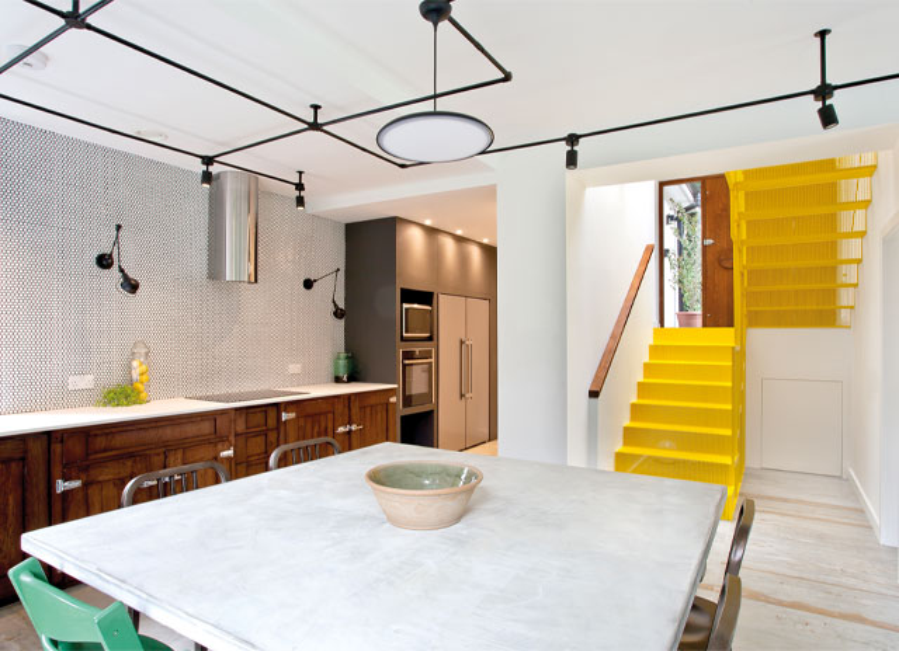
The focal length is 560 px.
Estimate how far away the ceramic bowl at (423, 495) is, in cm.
136.1
